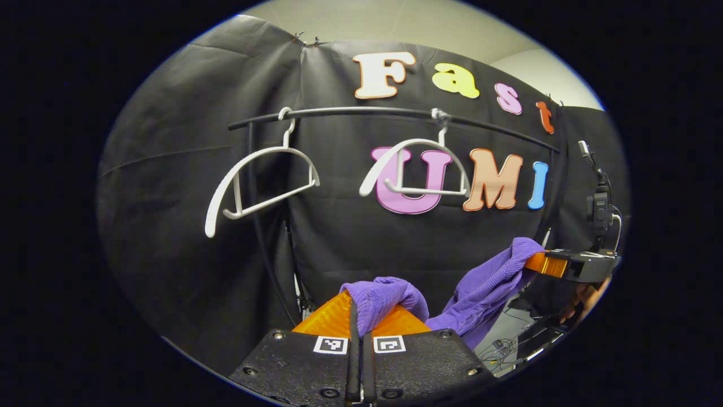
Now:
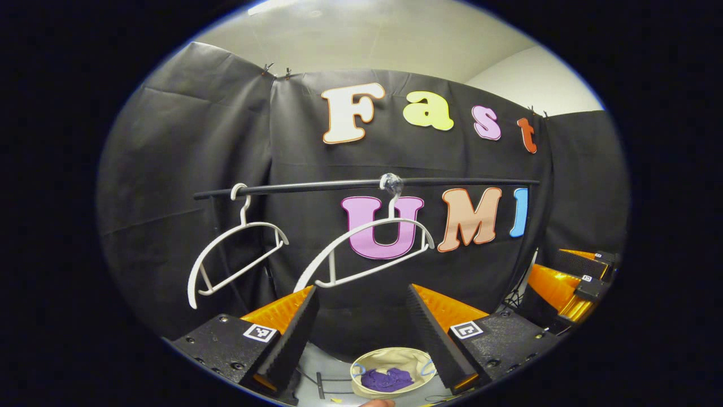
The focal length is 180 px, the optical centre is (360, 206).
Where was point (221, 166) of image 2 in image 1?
[254, 110]
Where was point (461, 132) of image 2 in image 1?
[486, 102]
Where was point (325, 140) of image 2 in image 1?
[357, 95]
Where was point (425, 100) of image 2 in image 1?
[452, 71]
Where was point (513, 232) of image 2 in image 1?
[531, 203]
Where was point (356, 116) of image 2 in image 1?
[388, 77]
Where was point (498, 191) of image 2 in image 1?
[519, 159]
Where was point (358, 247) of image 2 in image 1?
[384, 199]
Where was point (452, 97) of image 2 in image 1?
[476, 72]
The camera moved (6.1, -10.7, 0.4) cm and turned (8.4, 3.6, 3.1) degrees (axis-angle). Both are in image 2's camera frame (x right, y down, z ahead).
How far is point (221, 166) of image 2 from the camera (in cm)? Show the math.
Same point in image 1: (254, 110)
Lens distortion: too large to triangulate
Estimated depth ~ 40.8 cm
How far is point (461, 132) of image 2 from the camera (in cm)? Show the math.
Same point in image 1: (486, 102)
Lens distortion: too large to triangulate
Estimated depth ~ 60.3 cm
